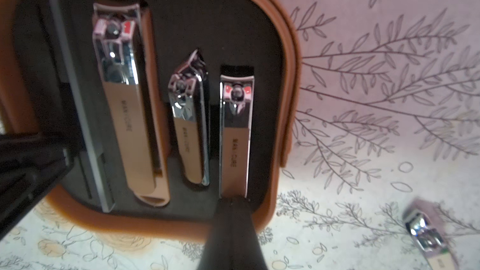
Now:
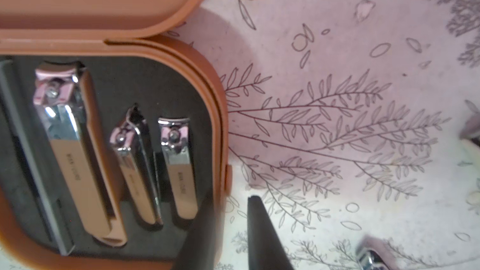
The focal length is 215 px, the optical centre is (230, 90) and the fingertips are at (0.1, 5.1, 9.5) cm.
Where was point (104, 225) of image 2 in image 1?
[150, 182]
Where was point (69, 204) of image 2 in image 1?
[114, 159]
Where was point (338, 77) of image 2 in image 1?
[410, 18]
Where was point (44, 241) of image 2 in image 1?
[84, 198]
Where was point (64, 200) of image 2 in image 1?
[109, 155]
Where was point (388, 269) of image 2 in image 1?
[439, 232]
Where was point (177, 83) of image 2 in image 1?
[249, 25]
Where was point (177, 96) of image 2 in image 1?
[246, 41]
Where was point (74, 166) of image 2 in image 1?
[127, 114]
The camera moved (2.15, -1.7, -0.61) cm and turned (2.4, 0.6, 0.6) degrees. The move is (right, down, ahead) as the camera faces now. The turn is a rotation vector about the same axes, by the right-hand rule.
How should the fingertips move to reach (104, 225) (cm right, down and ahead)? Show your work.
Match in image 1: (150, 182)
Lens distortion: small
Without the rotation = (150, 182) rotated by (-2.4, -0.6, -0.6) degrees = (147, 194)
Parallax in x = 147 − 104 = 43 px
Pixels from centre = 147 − 230 = -83 px
Depth = (focal length × move right − pixels from centre × move ahead) / parallax = (215 × 2.15 − (-83) × (-0.61)) / 43 = (462.25 − 50.63) / 43 = 411.62 / 43 = 9.6 cm
Right of the camera ≈ -5.6 cm
Down from the camera ≈ 5.6 cm
From the fingertips = (right, down, depth) − fingertips = (-5.6, 5.6, 9.6) − (0.1, 5.1, 9.5) = (-5.7, 0.5, 0.1) cm
Between the fingers? no
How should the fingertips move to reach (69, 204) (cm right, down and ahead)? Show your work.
Match in image 1: (114, 159)
Lens distortion: small
Without the rotation = (114, 159) rotated by (-2.4, -0.6, -0.6) degrees = (110, 171)
Parallax in x = 110 − 69 = 41 px
Pixels from centre = 110 − 230 = -120 px
Depth = (focal length × move right − pixels from centre × move ahead) / parallax = (215 × 2.15 − (-120) × (-0.61)) / 41 = (462.25 − 73.2) / 41 = 389.05 / 41 = 9.5 cm
Right of the camera ≈ -7.1 cm
Down from the camera ≈ 4.7 cm
From the fingertips = (right, down, depth) − fingertips = (-7.1, 4.7, 9.5) − (0.1, 5.1, 9.5) = (-7.2, -0.4, 0.0) cm
Between the fingers? no
